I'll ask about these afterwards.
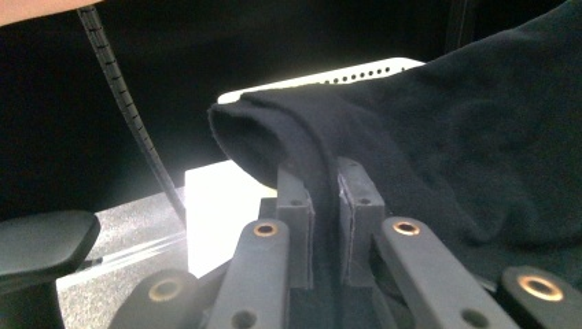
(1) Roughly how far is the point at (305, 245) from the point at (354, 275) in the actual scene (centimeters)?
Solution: 1.6
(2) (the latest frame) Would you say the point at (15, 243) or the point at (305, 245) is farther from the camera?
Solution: point at (15, 243)
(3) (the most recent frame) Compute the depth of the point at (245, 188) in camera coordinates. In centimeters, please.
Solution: 36.9
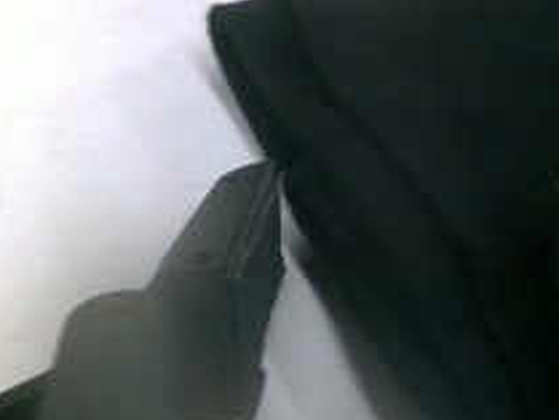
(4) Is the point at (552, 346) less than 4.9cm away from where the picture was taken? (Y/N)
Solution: N.
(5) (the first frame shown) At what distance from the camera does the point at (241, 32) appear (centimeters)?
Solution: 111.2
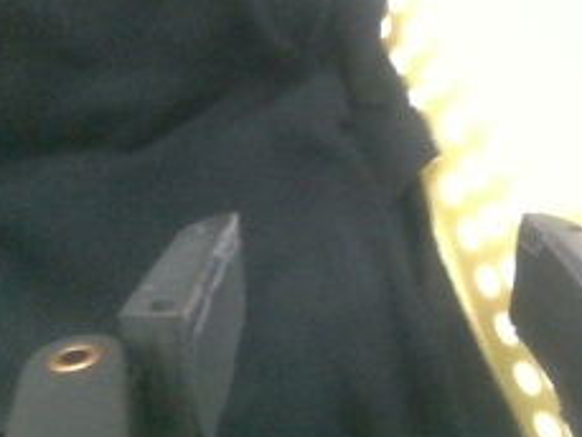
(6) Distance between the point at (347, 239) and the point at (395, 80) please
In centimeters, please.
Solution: 6.3
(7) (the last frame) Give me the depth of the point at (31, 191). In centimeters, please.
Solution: 20.0
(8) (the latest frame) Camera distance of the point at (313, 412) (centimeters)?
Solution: 18.9
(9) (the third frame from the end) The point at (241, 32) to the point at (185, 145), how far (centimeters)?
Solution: 51.1
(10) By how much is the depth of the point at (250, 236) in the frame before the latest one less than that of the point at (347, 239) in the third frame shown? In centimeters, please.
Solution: 12.6
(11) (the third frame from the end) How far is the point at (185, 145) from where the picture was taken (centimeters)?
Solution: 125.2
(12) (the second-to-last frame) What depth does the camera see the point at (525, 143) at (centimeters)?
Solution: 10.8
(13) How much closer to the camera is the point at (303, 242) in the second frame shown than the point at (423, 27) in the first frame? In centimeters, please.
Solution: 122.6
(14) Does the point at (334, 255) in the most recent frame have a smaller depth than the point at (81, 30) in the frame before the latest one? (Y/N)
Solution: N.
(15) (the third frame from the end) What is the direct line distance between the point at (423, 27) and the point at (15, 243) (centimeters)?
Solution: 151.8
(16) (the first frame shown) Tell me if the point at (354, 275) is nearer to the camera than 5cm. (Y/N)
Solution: N.
